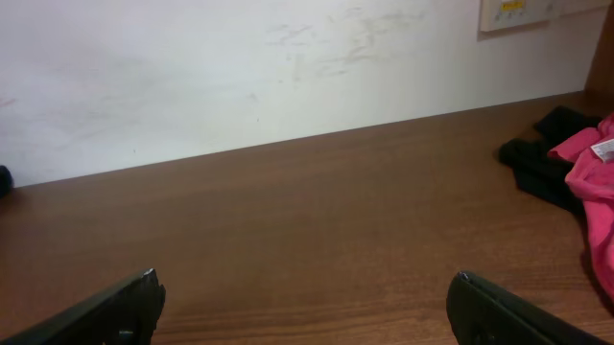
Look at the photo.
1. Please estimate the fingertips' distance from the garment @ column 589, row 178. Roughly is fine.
16 in
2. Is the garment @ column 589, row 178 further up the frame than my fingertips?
yes
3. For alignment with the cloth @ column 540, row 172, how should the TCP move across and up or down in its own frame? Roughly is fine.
right 11 in; down 3 in
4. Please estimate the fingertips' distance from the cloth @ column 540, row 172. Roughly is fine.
16 in
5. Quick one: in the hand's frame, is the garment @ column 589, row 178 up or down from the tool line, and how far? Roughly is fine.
down 3 in
